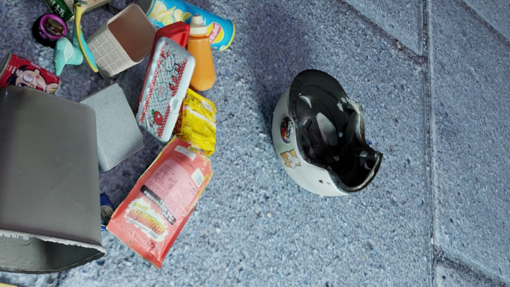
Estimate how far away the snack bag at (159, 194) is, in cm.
98.3
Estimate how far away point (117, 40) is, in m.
0.980
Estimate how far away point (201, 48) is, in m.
1.102
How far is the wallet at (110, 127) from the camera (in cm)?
100.2
